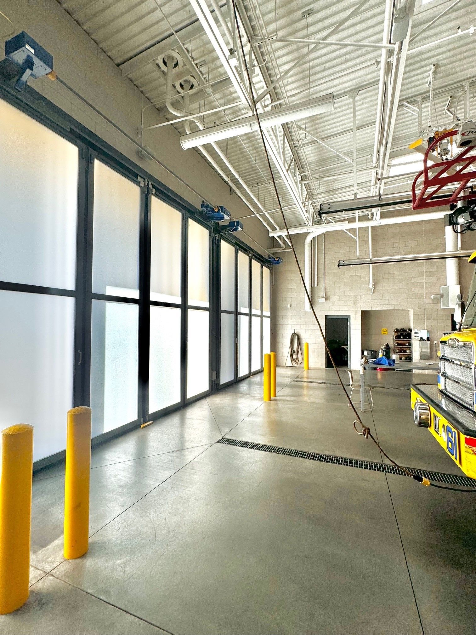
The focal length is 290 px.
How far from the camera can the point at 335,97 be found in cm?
482

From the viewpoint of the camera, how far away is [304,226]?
862 cm

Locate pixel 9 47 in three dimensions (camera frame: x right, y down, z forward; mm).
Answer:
(-1873, -2216, 2418)

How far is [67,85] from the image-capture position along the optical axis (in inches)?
133

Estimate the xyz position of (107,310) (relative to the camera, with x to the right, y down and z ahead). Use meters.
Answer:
(-1.75, -0.09, 3.95)

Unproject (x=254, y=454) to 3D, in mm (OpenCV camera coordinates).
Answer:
(195, 1642, 3535)

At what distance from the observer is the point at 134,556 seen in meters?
1.94

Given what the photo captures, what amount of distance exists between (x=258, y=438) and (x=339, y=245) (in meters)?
8.95

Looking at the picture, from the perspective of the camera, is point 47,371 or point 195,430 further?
point 195,430

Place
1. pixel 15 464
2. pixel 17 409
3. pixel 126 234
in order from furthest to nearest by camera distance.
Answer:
pixel 126 234 > pixel 17 409 > pixel 15 464

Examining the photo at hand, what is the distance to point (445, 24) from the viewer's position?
3668 mm

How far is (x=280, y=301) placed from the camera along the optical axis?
11953 millimetres

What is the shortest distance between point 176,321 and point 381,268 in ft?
26.8

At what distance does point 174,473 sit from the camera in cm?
305

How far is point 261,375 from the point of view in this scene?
9.68 meters

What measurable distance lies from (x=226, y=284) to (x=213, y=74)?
434cm

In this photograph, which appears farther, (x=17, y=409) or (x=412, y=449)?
(x=412, y=449)

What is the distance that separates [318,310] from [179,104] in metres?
8.13

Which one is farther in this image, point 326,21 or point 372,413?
point 372,413

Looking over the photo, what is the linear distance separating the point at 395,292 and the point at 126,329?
935 cm

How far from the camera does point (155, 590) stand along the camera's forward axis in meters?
1.68

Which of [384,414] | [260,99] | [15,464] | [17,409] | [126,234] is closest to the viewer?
[15,464]

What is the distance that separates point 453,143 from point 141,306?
4158 millimetres
